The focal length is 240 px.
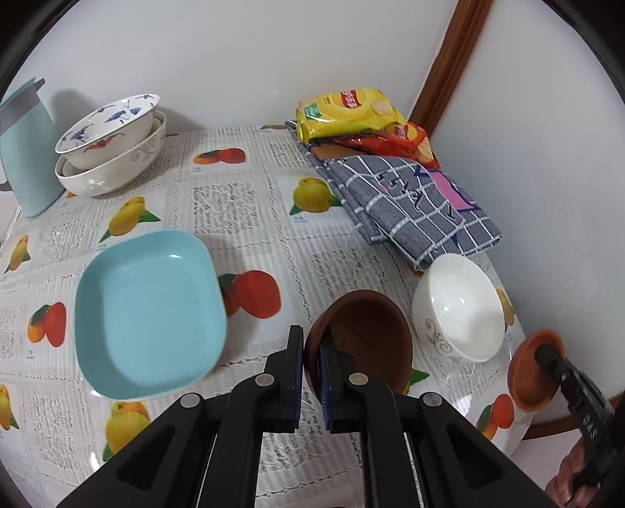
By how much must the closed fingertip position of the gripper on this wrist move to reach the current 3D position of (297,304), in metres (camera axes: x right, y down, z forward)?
(-0.010, -0.004, 0.095)

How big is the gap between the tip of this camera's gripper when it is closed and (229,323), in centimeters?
10.0

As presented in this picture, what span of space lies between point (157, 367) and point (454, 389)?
0.294 m

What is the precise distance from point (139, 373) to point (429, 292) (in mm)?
262

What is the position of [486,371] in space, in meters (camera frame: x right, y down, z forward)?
(0.225, 0.125, 0.221)

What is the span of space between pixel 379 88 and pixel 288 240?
18.04 inches

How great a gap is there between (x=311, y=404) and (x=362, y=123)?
393 mm

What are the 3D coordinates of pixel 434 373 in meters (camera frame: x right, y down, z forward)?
(0.134, 0.108, 0.214)

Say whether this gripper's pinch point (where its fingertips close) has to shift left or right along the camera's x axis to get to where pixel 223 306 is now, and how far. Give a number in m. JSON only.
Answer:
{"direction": "left", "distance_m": 0.061}

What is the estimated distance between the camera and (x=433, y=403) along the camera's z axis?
61 millimetres

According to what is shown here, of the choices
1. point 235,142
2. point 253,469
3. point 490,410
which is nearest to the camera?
point 253,469

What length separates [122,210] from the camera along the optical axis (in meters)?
0.231

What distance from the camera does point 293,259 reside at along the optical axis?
0.253m

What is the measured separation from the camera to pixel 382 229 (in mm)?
261

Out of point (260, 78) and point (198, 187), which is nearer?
point (198, 187)

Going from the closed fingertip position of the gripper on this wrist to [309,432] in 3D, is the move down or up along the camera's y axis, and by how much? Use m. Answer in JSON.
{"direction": "down", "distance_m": 0.097}

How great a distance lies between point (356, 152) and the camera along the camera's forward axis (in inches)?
15.66

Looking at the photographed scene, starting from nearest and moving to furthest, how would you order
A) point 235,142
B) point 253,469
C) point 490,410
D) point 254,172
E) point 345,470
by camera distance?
point 253,469, point 345,470, point 490,410, point 254,172, point 235,142

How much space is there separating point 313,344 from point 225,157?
332 millimetres

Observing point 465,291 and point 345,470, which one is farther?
point 465,291

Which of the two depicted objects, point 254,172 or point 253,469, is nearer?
point 253,469

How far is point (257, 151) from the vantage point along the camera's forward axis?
35.0 centimetres

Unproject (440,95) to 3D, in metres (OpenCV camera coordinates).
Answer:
(0.330, -0.440, 0.411)

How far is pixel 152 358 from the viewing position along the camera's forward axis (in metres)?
0.160

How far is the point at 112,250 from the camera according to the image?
17.1cm

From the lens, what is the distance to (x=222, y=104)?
1.155 ft

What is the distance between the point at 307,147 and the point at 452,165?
0.387 metres
